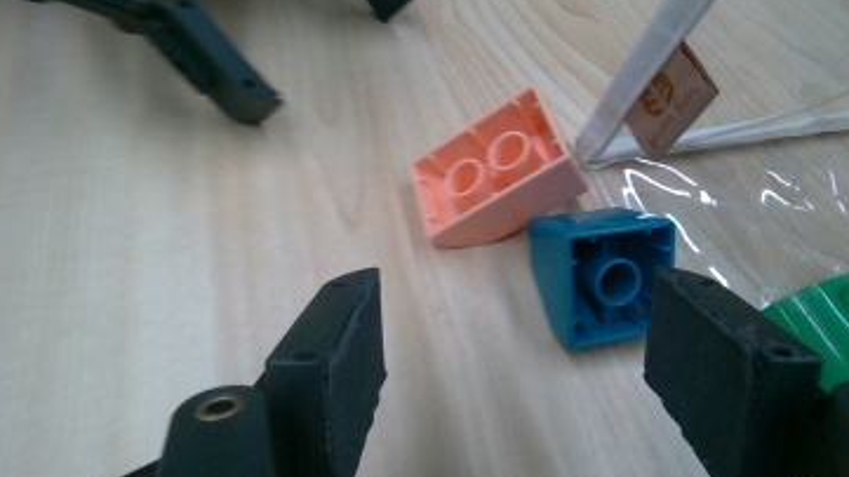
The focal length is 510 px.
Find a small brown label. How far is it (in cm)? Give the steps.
Location: (678, 95)
Edges: (638, 139), (701, 67)
Apparent span = sqrt((701 - 638)^2 + (139 - 67)^2) = 96 px
Actual span: about 2.8 cm
Distance = focal length * actual span / apparent span = 510 * 2.8 / 96 = 14.9 cm
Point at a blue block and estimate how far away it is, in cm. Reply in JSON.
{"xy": [603, 250], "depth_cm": 14.0}
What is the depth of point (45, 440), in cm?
12.0
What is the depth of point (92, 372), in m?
0.130
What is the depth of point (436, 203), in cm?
16.4
